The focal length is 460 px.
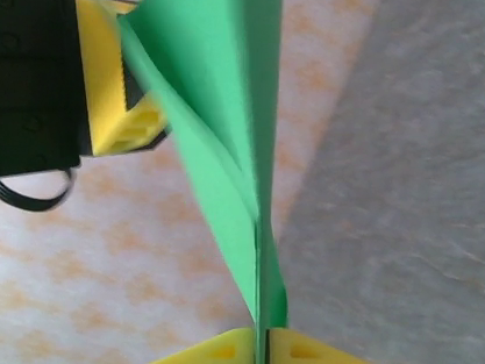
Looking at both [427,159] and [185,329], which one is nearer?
[427,159]

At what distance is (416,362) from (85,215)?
52.2 centimetres

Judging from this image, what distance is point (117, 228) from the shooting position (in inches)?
28.33

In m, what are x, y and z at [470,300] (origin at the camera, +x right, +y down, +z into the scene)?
(0.173, 0.090, 0.336)

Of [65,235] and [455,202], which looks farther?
[65,235]

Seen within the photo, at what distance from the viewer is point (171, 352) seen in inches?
30.63

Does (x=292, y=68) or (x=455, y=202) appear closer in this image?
(x=455, y=202)

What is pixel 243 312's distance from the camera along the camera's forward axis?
76.1 centimetres

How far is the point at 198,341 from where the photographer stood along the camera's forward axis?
0.78 m

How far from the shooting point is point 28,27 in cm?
17.1

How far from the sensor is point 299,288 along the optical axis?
590 millimetres

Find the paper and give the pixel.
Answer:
(226, 78)

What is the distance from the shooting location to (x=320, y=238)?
1.929ft

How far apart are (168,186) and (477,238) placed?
1.578 feet

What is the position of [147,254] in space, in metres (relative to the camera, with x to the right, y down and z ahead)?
(-0.152, 0.115, 0.737)

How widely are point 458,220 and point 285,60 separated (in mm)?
436

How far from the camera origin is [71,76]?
18.0 centimetres

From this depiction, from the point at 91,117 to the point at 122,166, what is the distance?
0.55 m
